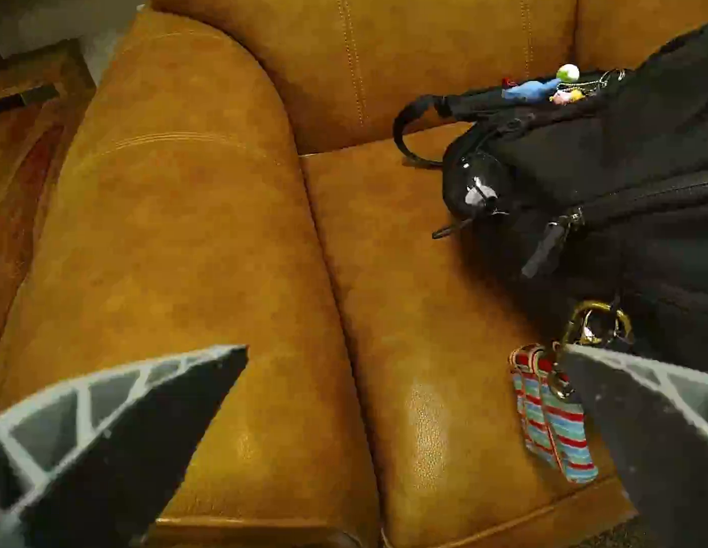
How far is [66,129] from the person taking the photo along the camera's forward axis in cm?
91.8

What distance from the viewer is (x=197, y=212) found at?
396mm

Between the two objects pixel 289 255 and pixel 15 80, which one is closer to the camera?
pixel 289 255

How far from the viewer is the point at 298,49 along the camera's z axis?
67.5cm

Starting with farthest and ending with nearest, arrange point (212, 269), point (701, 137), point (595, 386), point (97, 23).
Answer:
point (97, 23)
point (212, 269)
point (701, 137)
point (595, 386)

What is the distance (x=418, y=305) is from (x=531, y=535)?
8.92 inches

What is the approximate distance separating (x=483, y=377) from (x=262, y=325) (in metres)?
0.212

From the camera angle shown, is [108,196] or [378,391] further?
[378,391]

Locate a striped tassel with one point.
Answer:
[551,415]

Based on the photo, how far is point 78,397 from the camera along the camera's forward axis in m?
0.080

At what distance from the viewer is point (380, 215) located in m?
0.583

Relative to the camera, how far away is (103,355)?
0.307m

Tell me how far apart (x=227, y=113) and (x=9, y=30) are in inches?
59.50

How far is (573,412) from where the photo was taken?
11.87 inches

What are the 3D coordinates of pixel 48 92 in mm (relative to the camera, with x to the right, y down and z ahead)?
(-966, -552, 1462)

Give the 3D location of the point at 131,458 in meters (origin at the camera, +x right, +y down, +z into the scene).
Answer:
(-0.036, 0.030, 0.081)

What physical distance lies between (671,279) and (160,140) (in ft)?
1.435

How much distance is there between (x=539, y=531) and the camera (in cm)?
40.1
